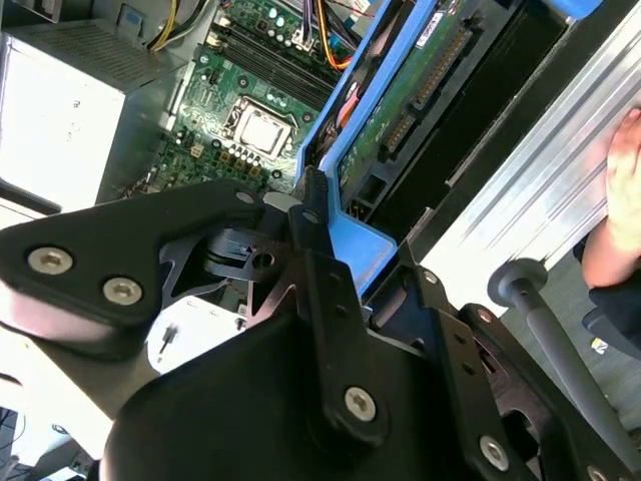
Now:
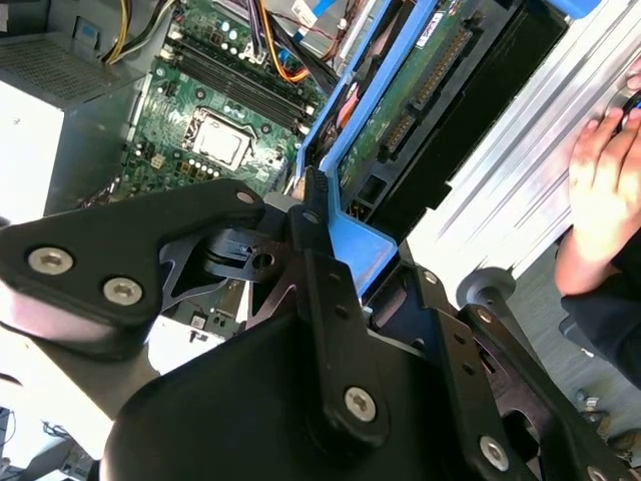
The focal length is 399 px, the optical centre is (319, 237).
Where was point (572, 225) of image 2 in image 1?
[607, 216]
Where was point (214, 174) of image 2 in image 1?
[253, 164]
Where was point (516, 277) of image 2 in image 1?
[548, 268]
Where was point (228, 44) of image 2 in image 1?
[275, 31]
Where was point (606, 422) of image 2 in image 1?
[616, 419]
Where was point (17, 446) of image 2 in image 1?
[26, 444]
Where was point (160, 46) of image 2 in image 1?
[205, 33]
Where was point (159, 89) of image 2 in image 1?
[203, 77]
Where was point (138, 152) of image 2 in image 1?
[178, 141]
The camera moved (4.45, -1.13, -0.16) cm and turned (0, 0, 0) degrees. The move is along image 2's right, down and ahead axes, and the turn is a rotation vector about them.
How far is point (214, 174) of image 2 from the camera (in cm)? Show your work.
Same point in image 1: (253, 164)
Lens distortion: small
With the camera's turn undone = (253, 164) rotated by (0, 0, 0) degrees = (253, 164)
Parallax in x = 253 − 214 = 39 px
Pixels from centre = 253 − 319 = -66 px
Depth = (focal length × move right − pixels from centre × move ahead) / parallax = (399 × 4.45 − (-66) × (-0.16)) / 39 = (1775.55 − 10.56) / 39 = 1764.99 / 39 = 45.3 cm
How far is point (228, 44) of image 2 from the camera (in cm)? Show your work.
Same point in image 1: (275, 31)
Lens distortion: small
With the camera's turn undone = (275, 31) rotated by (0, 0, 0) degrees = (275, 31)
Parallax in x = 275 − 228 = 47 px
Pixels from centre = 275 − 319 = -44 px
Depth = (focal length × move right − pixels from centre × move ahead) / parallax = (399 × 4.45 − (-44) × (-0.16)) / 47 = (1775.55 − 7.04) / 47 = 1768.51 / 47 = 37.6 cm
